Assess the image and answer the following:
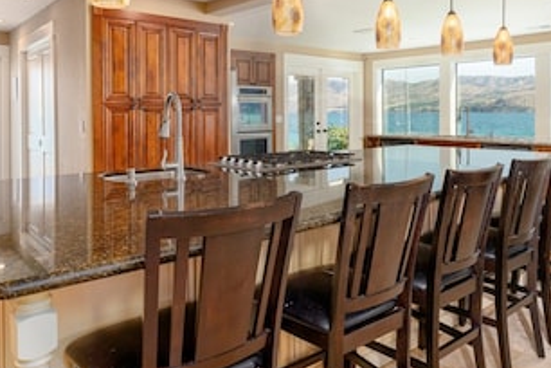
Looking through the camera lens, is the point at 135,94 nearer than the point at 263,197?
No

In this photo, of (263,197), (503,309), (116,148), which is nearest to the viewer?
(263,197)

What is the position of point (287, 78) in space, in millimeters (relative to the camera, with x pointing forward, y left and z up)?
(7354, -188, 1687)

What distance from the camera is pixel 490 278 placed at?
105 inches

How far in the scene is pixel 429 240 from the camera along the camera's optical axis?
2.31 m

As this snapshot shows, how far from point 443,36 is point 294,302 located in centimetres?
245

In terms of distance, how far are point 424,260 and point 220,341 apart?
115 cm

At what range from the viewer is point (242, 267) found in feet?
3.74

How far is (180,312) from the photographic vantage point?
1.09 m

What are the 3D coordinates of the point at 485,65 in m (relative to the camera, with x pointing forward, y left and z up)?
(7.19, -3.25, 1.85)

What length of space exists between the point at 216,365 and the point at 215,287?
0.21 meters

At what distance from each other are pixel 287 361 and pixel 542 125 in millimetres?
6090

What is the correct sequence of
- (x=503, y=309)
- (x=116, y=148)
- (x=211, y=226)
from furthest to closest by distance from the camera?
(x=116, y=148)
(x=503, y=309)
(x=211, y=226)

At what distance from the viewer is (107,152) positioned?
4071 mm

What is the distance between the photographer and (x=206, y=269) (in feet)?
3.55

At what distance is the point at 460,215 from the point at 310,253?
2.04ft

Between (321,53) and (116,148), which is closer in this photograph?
(116,148)

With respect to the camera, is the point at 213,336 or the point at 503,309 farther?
the point at 503,309

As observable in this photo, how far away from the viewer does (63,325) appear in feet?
4.70

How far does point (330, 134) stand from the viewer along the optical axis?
818cm

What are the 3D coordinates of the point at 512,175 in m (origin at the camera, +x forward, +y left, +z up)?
(2.05, -1.01, 0.05)

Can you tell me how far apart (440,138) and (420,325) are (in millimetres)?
4113

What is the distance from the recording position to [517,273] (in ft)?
9.69
